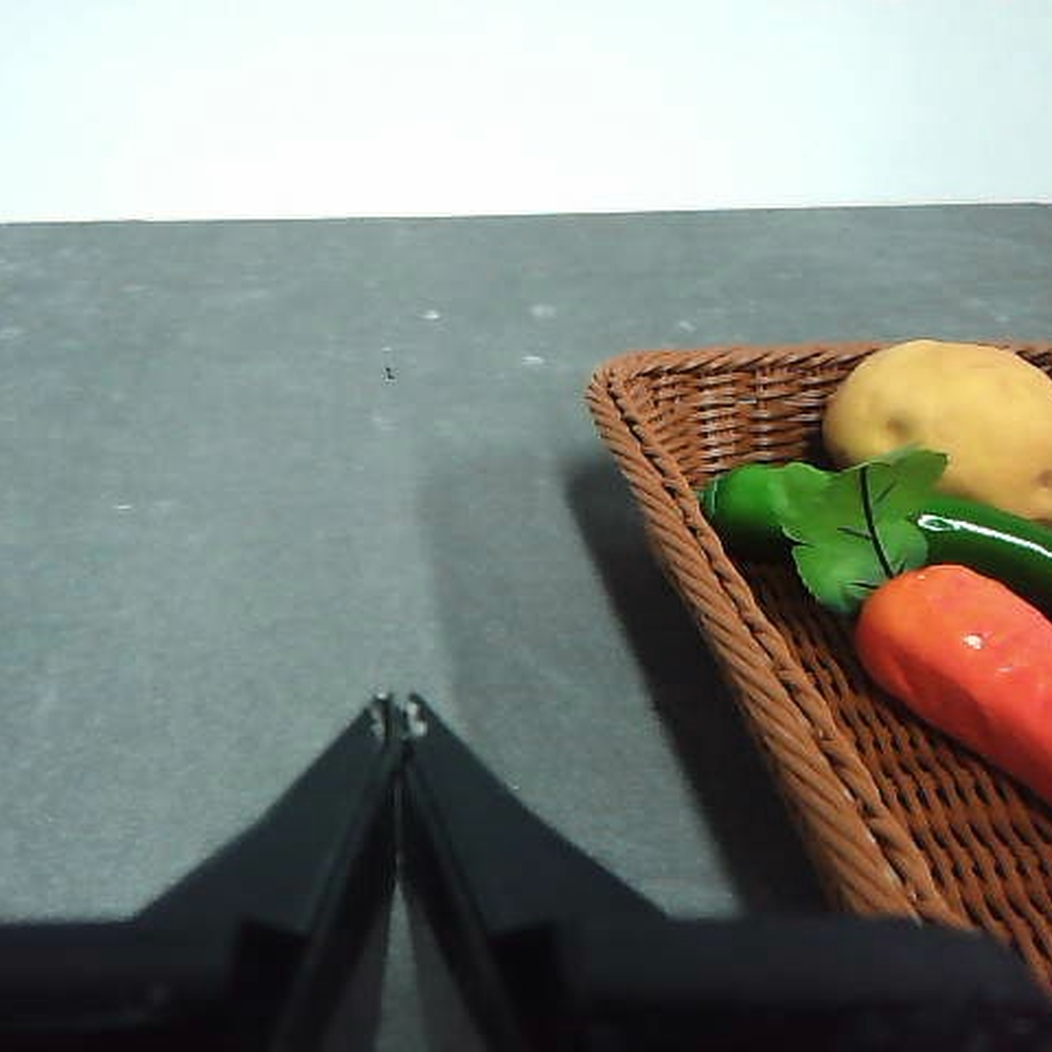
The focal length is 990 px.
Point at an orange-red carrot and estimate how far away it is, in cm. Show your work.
Pixel: (980, 673)
Edge pixels: (957, 739), (1040, 615)
Apparent span = √((1040 - 957)² + (739 - 615)²) = 149 px
True span ≈ 3.9 cm
Distance from the camera = focal length × true span / apparent span = 990 × 3.9 / 149 = 25.9 cm
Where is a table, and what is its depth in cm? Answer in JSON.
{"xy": [117, 505], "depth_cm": 40.5}
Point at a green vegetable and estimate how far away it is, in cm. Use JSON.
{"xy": [993, 546], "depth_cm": 31.3}
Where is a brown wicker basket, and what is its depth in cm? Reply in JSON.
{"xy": [730, 592], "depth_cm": 24.9}
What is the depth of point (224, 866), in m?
0.087
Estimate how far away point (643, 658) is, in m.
0.325
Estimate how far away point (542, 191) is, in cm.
75.3
